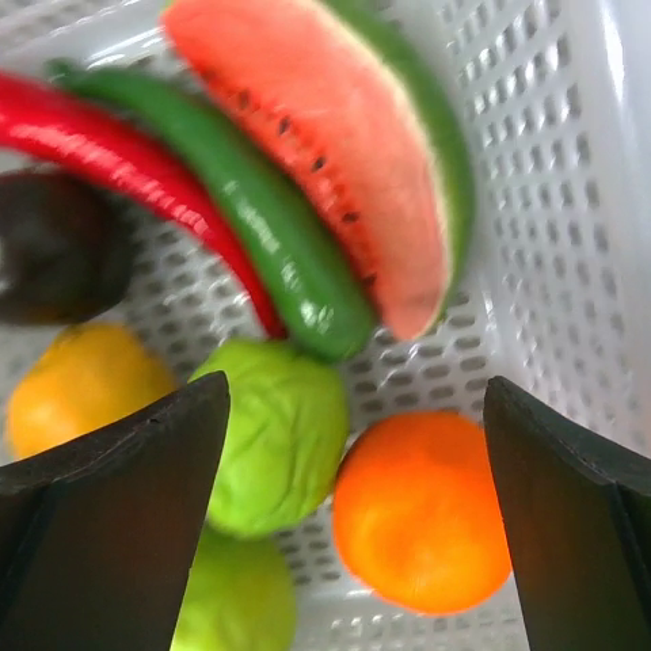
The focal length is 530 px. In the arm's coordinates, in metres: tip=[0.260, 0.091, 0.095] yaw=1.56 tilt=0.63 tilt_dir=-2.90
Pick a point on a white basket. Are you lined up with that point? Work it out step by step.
White basket: at (582, 304)
Where the gripper would land if it went straight down: (389, 325)
Gap right in the picture ≈ 0.062 m
Gap up in the picture ≈ 0.024 m
Picture right, in the arm's axes = (cos(yaw), sin(yaw)) = (cos(1.56), sin(1.56)) = (0.011, 1.000)
Picture up, in the arm's axes = (-sin(yaw), cos(yaw)) = (-1.000, 0.011)
Move = gap right × picture right + gap up × picture up = 0.062 × (0.011, 1.000) + 0.024 × (-1.000, 0.011) = (-0.023, 0.062) m
New position = tip + move = (0.260, 0.091) + (-0.023, 0.062) = (0.237, 0.153) m
Distance to move = √((-0.023)² + 0.062²) = 0.066 m
Lined up (within 0.02 m)? 0.066 ≥ 0.02, so no
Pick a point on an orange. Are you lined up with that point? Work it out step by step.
Orange: at (419, 532)
Where the gripper would land if it went straight down: (389, 325)
Gap right in the picture ≈ 0.019 m
Gap up in the picture ≈ -0.060 m
Picture right, in the arm's axes = (cos(yaw), sin(yaw)) = (cos(1.56), sin(1.56)) = (0.011, 1.000)
Picture up, in the arm's axes = (-sin(yaw), cos(yaw)) = (-1.000, 0.011)
Move = gap right × picture right + gap up × picture up = 0.019 × (0.011, 1.000) + (-0.060) × (-1.000, 0.011) = (0.060, 0.018) m
New position = tip + move = (0.260, 0.091) + (0.060, 0.018) = (0.320, 0.109) m
Distance to move = √(0.060² + 0.018²) = 0.063 m
Lined up (within 0.02 m)? 0.063 ≥ 0.02, so no
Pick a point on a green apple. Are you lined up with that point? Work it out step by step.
Green apple: at (286, 434)
Where the gripper would land if it went straight down: (389, 325)
Gap right in the picture ≈ -0.027 m
Gap up in the picture ≈ -0.026 m
Picture right, in the arm's axes = (cos(yaw), sin(yaw)) = (cos(1.56), sin(1.56)) = (0.011, 1.000)
Picture up, in the arm's axes = (-sin(yaw), cos(yaw)) = (-1.000, 0.011)
Move = gap right × picture right + gap up × picture up = -0.027 × (0.011, 1.000) + (-0.026) × (-1.000, 0.011) = (0.026, -0.027) m
New position = tip + move = (0.260, 0.091) + (0.026, -0.027) = (0.286, 0.064) m
Distance to move = √(0.026² + (-0.027)²) = 0.037 m
Lined up (within 0.02 m)? 0.037 ≥ 0.02, so no
